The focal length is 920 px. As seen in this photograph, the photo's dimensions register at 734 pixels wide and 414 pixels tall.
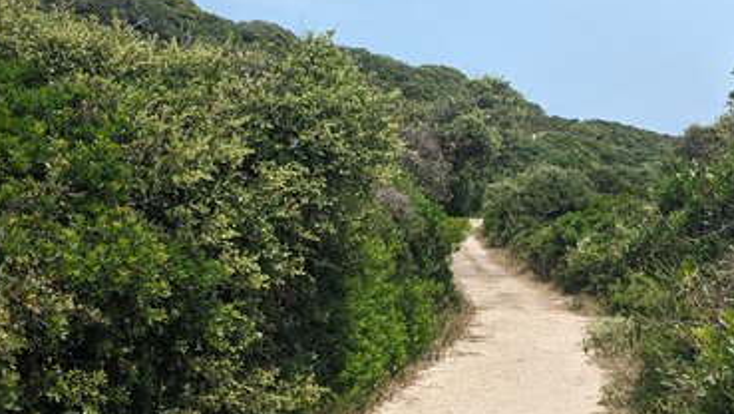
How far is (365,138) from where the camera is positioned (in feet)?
38.8

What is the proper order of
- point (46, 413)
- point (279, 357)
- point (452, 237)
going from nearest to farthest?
1. point (46, 413)
2. point (279, 357)
3. point (452, 237)

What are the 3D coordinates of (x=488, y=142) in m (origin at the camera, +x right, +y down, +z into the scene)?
(4.99, -2.63, 37.52)

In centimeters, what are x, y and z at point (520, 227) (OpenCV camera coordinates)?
(543, 74, 3219)

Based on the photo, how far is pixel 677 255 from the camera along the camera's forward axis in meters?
10.6

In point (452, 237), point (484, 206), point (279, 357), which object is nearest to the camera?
point (279, 357)

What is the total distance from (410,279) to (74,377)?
9.66 metres

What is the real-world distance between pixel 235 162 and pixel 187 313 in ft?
6.62

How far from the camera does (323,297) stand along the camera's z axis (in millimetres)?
11345

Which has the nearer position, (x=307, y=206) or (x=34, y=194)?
(x=34, y=194)

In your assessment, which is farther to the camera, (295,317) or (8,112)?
(295,317)

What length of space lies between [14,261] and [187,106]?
12.1ft

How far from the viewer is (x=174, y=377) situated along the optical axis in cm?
840

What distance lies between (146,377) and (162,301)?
644 mm

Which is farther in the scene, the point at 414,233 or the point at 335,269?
the point at 414,233

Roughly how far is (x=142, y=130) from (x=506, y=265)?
77.0ft

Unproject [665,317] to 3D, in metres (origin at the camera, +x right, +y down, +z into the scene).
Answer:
(2.77, 1.02, 8.33)

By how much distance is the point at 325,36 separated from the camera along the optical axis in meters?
12.3

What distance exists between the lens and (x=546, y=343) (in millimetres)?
17623

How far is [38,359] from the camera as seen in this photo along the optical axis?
268 inches

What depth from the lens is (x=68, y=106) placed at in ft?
30.0

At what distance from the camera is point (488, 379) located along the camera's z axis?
14476mm

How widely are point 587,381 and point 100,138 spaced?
8.62m
